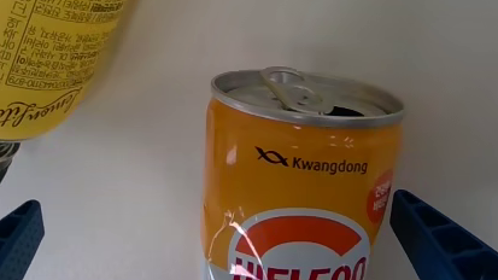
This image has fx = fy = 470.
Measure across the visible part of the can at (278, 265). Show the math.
Actual span ≈ 4.2 cm
Opposite edges: (202, 260), (366, 272)
Apparent span = √((366 - 202)² + (272 - 260)²) = 164 px
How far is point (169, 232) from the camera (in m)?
0.191
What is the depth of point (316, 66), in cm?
15.4
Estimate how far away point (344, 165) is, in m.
0.105
